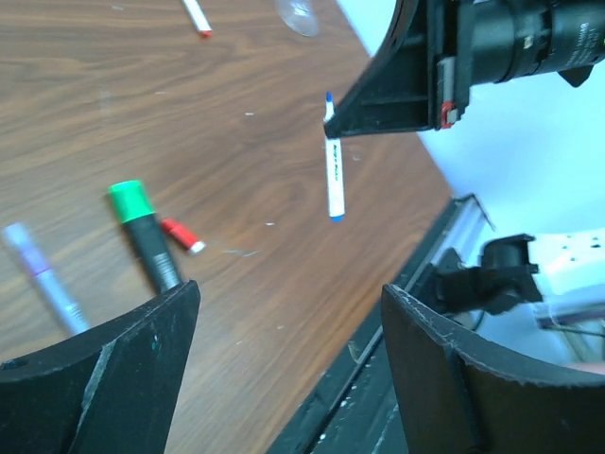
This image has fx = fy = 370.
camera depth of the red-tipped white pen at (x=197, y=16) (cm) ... 43.2
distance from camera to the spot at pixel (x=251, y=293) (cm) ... 36.5
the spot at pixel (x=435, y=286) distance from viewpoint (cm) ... 55.7
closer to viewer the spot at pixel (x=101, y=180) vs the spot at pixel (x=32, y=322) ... spot at pixel (x=32, y=322)
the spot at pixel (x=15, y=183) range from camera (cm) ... 26.8
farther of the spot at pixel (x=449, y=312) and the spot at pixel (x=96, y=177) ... spot at pixel (x=449, y=312)
